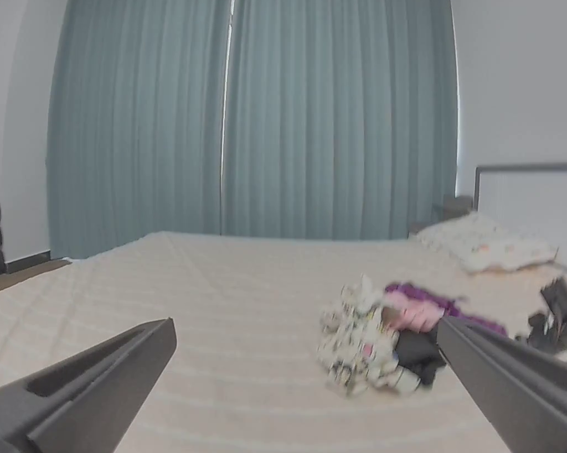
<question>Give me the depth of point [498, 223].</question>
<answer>The camera is 130.3 cm from point [498, 223].</answer>
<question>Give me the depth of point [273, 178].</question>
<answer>The camera is 194.9 cm from point [273, 178].</answer>
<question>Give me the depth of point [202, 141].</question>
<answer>The camera is 193.5 cm from point [202, 141].</answer>
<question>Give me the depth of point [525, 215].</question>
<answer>The camera is 111.2 cm from point [525, 215].</answer>
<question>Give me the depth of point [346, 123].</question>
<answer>The camera is 184.2 cm from point [346, 123].</answer>
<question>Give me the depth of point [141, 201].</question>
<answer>The camera is 206.0 cm from point [141, 201].</answer>
